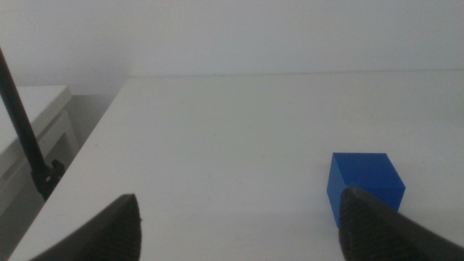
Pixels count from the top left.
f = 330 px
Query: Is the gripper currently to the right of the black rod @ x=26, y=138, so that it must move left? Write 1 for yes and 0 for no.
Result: 1
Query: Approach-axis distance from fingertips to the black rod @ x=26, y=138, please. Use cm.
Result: around 29.6 cm
